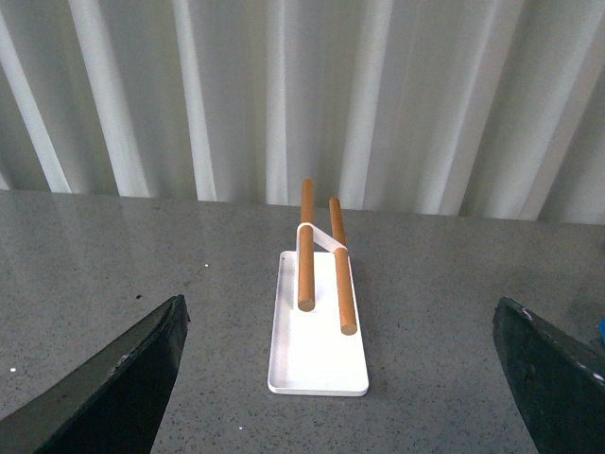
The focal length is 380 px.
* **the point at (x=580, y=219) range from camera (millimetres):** 762
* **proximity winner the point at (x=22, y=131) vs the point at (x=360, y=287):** point at (x=360, y=287)
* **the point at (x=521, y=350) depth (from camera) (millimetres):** 89
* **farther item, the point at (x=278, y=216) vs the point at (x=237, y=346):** point at (x=278, y=216)
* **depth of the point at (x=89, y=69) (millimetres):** 630
